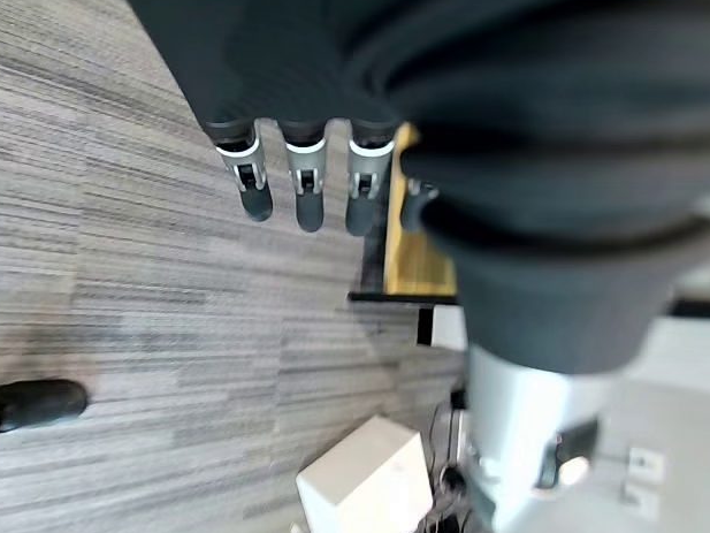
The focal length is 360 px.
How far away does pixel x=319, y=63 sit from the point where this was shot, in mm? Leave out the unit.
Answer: 66
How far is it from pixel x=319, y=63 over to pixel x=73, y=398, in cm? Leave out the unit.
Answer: 63.5
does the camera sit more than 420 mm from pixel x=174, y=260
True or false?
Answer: true
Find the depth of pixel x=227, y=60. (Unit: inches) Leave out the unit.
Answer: 2.8
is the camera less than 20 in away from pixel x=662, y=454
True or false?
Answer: false
